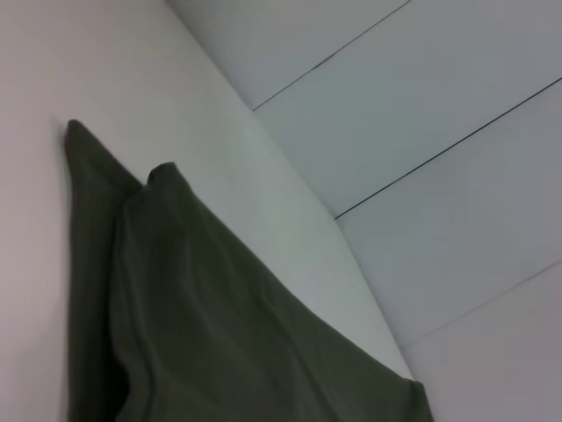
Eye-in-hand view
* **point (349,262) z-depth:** 1108 mm
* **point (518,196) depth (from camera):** 1107 mm
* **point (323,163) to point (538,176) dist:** 444 mm
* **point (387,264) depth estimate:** 1179 mm
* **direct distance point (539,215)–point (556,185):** 76 mm
